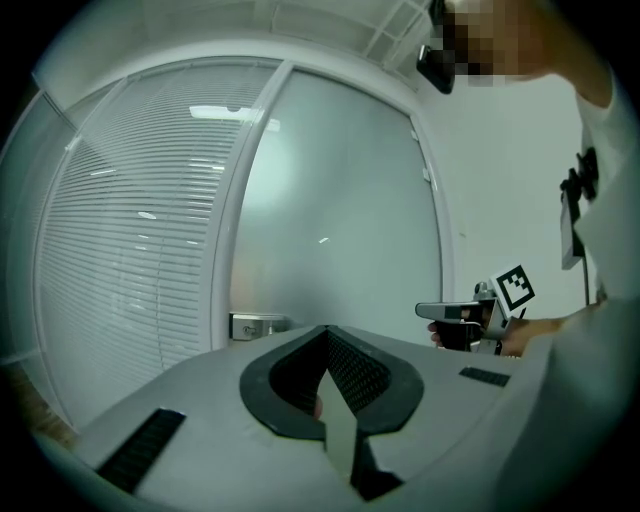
How far does the handle at (x=255, y=325) lie from the point of view of this shot in mm? Roughly is fine. Answer in a sentence. Along the camera's viewing axis, the handle at (x=255, y=325) is 384 mm out.
Does the surface at (x=354, y=179) lie beyond 670 mm of the camera? Nope
Looking at this photo, what's the depth of the surface at (x=232, y=174) in mm? Roughly is fine. Answer in a sentence. The surface at (x=232, y=174) appears at a camera distance of 367 mm.
Tell me how far into the scene the surface at (x=361, y=212) sits, measured from the camera. Answer in mm. Roughly is fine. Answer in a sentence. The surface at (x=361, y=212) appears at a camera distance of 532 mm.
How far off is the surface at (x=354, y=179) from the handle at (x=255, y=325) in mm? Roughly is fine. Answer in a sentence. The direct distance between the handle at (x=255, y=325) and the surface at (x=354, y=179) works out to 602 mm.
What distance separates the surface at (x=444, y=148) from the camera in mm? Roughly is fine. Answer in a sentence. The estimated depth of the surface at (x=444, y=148) from the camera is 808 mm.
